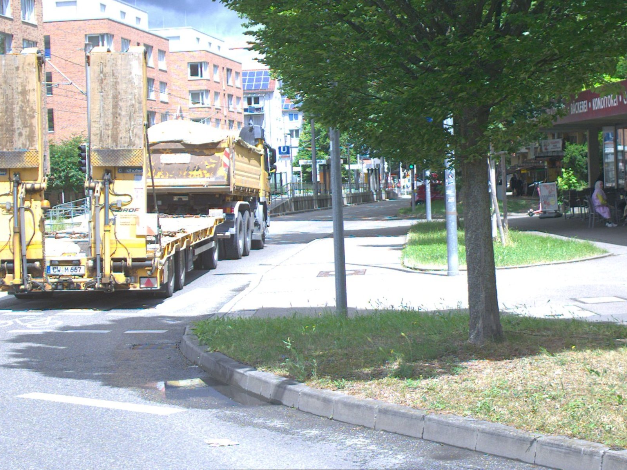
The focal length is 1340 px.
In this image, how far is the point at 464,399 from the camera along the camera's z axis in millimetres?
9095

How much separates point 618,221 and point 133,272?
77.9 feet

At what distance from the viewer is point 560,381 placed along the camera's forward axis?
370 inches

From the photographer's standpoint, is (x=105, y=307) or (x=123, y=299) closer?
(x=105, y=307)

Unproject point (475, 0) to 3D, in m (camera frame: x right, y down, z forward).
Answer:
(1.28, -1.85, 10.65)

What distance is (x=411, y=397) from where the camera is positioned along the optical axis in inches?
359

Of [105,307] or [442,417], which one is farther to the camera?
[105,307]

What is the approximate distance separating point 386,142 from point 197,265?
11.4 meters

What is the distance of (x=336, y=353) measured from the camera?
11.5 m

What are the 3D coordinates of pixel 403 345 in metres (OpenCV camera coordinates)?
(0.79, 0.97, 11.82)

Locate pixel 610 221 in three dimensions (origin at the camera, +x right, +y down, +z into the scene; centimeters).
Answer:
(862, -37, 3906)

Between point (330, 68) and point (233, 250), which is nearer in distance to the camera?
point (330, 68)

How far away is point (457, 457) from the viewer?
8.08 m

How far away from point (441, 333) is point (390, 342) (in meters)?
0.76

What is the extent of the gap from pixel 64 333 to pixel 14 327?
45.4 inches

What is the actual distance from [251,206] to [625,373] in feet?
72.8

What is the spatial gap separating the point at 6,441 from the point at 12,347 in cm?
561

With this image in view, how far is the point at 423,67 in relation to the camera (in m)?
10.7

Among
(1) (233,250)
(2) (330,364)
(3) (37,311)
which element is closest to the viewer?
(2) (330,364)

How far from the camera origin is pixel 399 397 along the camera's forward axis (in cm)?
944

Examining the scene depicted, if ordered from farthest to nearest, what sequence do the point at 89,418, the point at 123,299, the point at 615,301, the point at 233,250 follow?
the point at 233,250 > the point at 123,299 > the point at 615,301 > the point at 89,418

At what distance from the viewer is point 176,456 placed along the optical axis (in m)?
8.37

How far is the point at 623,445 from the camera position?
7482 millimetres
